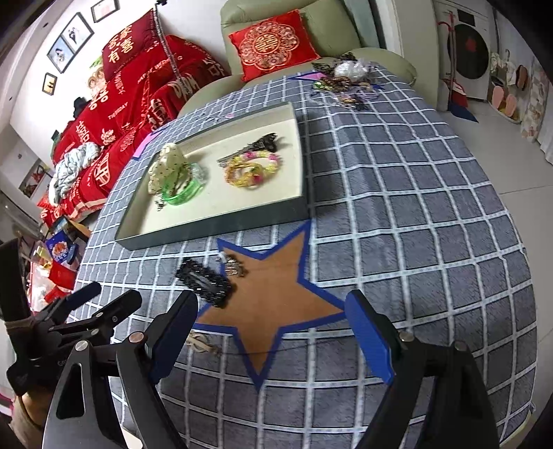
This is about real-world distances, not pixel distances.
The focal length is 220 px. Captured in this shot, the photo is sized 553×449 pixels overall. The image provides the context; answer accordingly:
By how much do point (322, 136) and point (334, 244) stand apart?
0.552 ft

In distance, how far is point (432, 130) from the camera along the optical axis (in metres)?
0.23

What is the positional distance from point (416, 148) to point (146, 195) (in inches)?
17.16

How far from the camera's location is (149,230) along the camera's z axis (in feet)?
0.96

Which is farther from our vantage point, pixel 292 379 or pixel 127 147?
pixel 127 147

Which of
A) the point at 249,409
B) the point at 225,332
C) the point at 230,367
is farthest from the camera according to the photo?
the point at 225,332

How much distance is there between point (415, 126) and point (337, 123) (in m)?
0.12

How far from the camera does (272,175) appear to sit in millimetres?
262

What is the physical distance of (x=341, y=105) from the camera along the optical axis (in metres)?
0.31

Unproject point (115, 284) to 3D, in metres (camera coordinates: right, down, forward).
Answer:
(-0.256, 0.092, 0.262)

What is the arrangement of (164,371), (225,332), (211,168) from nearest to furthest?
(164,371) < (225,332) < (211,168)

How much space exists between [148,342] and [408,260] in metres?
0.19

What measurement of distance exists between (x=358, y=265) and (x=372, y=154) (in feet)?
0.47

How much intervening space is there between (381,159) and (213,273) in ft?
0.75

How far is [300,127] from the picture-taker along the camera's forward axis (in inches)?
12.09

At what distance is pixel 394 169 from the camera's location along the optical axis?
21.3 centimetres

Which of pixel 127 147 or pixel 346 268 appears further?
pixel 127 147

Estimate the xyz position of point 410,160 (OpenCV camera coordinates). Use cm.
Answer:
(16.0, -7.9, 21.3)

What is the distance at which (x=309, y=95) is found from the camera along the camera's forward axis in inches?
14.27

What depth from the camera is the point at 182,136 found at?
0.46 metres

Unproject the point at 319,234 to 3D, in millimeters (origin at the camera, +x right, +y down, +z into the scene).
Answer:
(40, 10, 199)

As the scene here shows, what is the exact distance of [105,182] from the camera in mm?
1215

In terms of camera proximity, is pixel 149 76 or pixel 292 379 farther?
pixel 149 76
